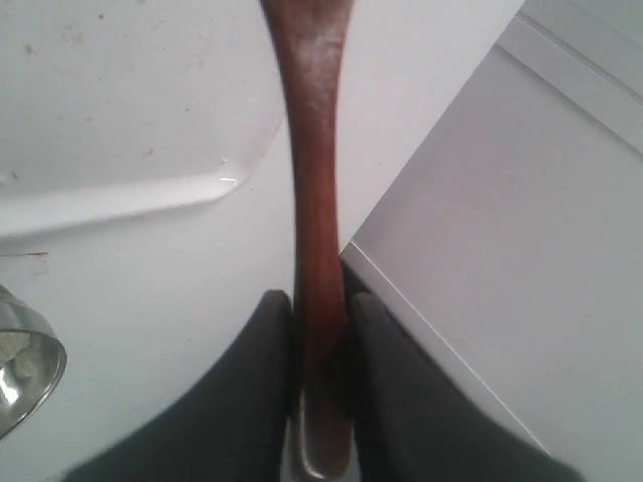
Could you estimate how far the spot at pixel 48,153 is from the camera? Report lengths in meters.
Roughly 0.237 meters.
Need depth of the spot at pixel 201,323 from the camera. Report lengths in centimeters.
Roughly 51.3 centimeters.
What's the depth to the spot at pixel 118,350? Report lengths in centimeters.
Roughly 42.8 centimeters.
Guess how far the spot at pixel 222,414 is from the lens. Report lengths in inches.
Roughly 2.8 inches.
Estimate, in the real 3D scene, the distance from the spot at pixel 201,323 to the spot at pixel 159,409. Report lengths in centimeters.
Roughly 16.0 centimeters.
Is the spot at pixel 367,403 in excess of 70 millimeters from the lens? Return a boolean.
True
